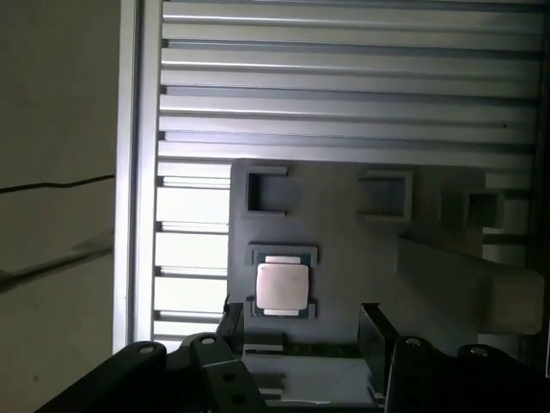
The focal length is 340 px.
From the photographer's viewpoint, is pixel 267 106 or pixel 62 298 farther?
pixel 62 298

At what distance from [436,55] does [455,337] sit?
0.24m

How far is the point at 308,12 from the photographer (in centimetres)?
29.0

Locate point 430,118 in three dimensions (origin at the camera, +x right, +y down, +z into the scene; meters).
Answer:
(0.133, -0.080, 0.291)

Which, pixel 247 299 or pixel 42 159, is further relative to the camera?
pixel 42 159

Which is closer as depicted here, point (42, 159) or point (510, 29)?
point (510, 29)

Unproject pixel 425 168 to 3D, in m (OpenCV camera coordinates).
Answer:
(0.128, -0.036, 0.288)

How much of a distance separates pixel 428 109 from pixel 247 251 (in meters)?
0.20

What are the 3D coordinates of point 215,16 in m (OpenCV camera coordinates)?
(-0.052, -0.167, 0.291)

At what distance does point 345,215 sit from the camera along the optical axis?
28.8 cm

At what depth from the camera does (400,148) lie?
292 mm

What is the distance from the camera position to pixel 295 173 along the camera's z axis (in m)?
0.29

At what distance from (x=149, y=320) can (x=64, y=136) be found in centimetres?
107.2

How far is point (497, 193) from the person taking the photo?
24.8 centimetres

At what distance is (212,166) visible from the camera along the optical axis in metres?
0.29

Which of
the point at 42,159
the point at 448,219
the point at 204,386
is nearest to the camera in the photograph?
the point at 204,386

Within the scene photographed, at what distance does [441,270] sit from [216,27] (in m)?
0.26

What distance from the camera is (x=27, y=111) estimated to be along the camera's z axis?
44.16 inches

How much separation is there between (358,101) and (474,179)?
0.12 metres

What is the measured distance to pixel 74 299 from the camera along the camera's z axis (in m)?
1.14

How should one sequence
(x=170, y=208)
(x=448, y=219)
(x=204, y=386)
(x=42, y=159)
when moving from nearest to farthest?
(x=204, y=386)
(x=448, y=219)
(x=170, y=208)
(x=42, y=159)

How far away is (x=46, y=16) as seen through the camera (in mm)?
1115

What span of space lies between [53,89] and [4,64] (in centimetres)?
18.0
